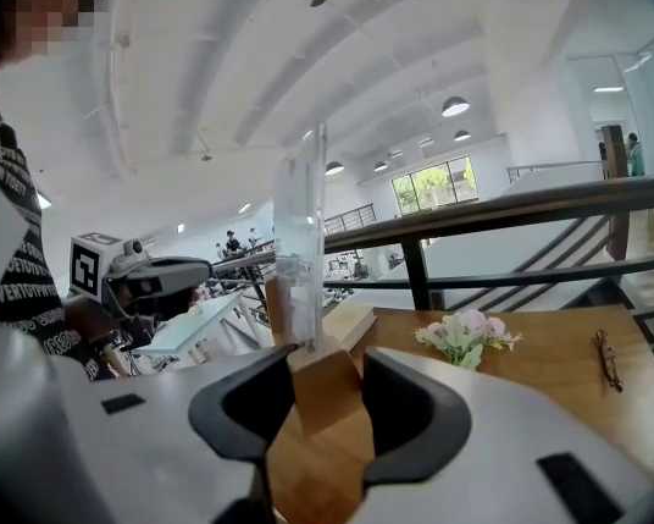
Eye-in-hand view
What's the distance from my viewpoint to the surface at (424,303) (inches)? The range from the camera to the surface at (424,303) is 23.5 in.
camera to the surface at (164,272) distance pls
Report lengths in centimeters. In camera coordinates, the surface at (164,272) has a depth of 17.7 cm.
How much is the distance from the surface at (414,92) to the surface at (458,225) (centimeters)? The surface at (414,92) and the surface at (458,225) sit about 521.8 cm from each other.
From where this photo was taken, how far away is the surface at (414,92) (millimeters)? In this image, the depth of the surface at (414,92) is roughly 3210 mm.
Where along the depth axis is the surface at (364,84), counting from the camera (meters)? The surface at (364,84) has a depth from the camera of 2.915 m.
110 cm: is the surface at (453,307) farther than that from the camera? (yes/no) yes
